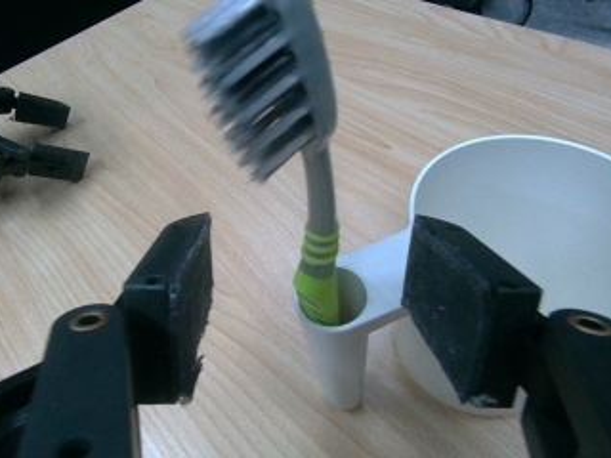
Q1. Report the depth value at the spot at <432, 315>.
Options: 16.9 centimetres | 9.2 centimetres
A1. 9.2 centimetres

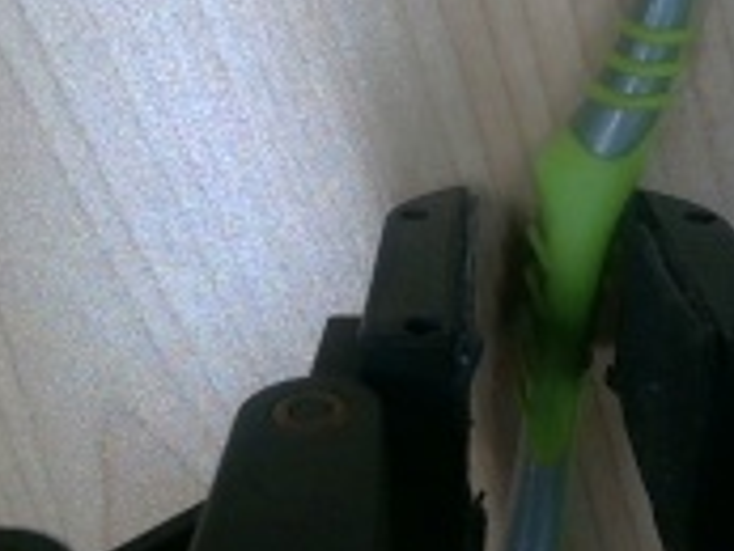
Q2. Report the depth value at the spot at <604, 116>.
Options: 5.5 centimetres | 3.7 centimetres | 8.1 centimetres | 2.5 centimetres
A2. 8.1 centimetres

